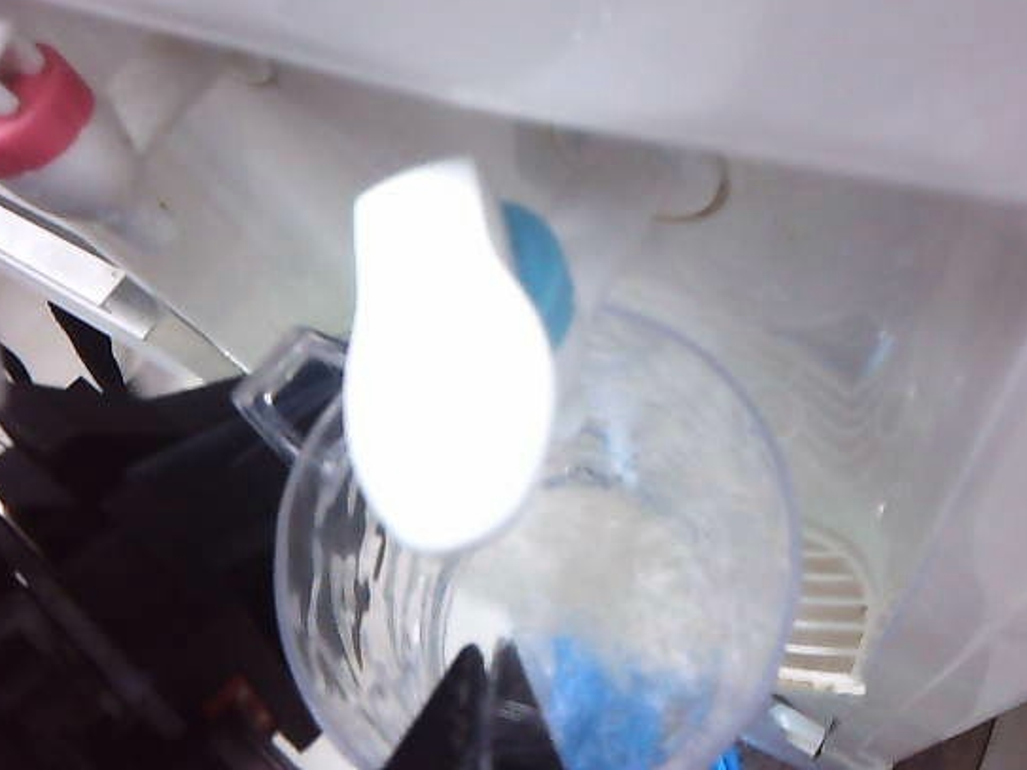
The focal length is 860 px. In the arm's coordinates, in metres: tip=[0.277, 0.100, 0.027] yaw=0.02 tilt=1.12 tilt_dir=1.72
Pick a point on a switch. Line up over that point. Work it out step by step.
Switch: at (447, 358)
Going straight down, the gripper lands at: (480, 648)
Error right in the picture ≈ 0.005 m (measured parallel to the ground, though from here the point appears left of the landing spot)
Error up in the picture ≈ 0.019 m
Picture right, in the arm's axes = (cos(yaw), sin(yaw)) = (cos(0.02), sin(0.02)) = (1.000, 0.020)
Picture up, in the arm's axes = (-sin(yaw), cos(yaw)) = (-0.020, 1.000)
Move = error right × picture right + error up × picture up = 0.005 × (1.000, 0.020) + 0.019 × (-0.020, 1.000) = (0.005, 0.019) m
Goal = tip + move = (0.277, 0.100) + (0.005, 0.019) = (0.282, 0.119) m
Distance to move = √(0.005² + 0.019²) = 0.01965 m
Lined up before moving (within 0.02 m)? 0.01965 < 0.02, so yes
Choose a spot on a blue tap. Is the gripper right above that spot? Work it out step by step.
Blue tap: at (547, 267)
Going straight down, the gripper lands at: (480, 648)
Error right in the picture ≈ 0.008 m
Error up in the picture ≈ 0.045 m
Picture right, in the arm's axes = (cos(yaw), sin(yaw)) = (cos(0.02), sin(0.02)) = (1.000, 0.020)
Picture up, in the arm's axes = (-sin(yaw), cos(yaw)) = (-0.020, 1.000)
Move = error right × picture right + error up × picture up = 0.008 × (1.000, 0.020) + 0.045 × (-0.020, 1.000) = (0.007, 0.045) m
Goal = tip + move = (0.277, 0.100) + (0.007, 0.045) = (0.284, 0.145) m
Distance to move = √(0.007² + 0.045²) = 0.046 m
Lined up (within 0.02 m)? 0.046 ≥ 0.02, so no
